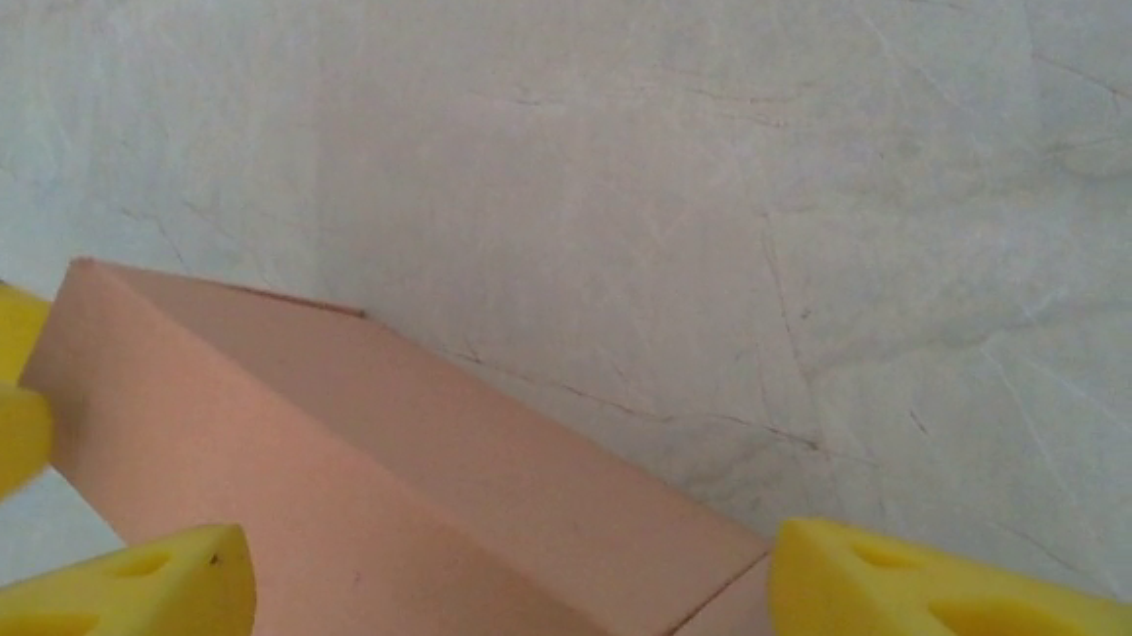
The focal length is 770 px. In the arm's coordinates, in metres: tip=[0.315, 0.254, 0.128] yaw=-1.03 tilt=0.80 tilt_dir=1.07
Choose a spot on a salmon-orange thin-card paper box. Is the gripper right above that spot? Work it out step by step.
Salmon-orange thin-card paper box: pixel (472, 574)
Where the gripper would land: (610, 530)
Error right in the image ≈ -0.012 m
Error up in the image ≈ -0.004 m
Image right, in the arm's axes = (cos(yaw), sin(yaw)) = (cos(-1.03), sin(-1.03)) = (0.515, -0.857)
Image up, in the arm's axes = (-sin(yaw), cos(yaw)) = (0.857, 0.515)
Move = error right × image right + error up × image up = -0.012 × (0.515, -0.857) + (-0.004) × (0.857, 0.515) = (-0.010, 0.008) m
Target = tip + move = (0.315, 0.254) + (-0.010, 0.008) = (0.305, 0.262) m
Distance to move = √((-0.010)² + 0.008²) = 0.013 m
Lined up (within 0.02 m)? 0.013 < 0.02, so yes
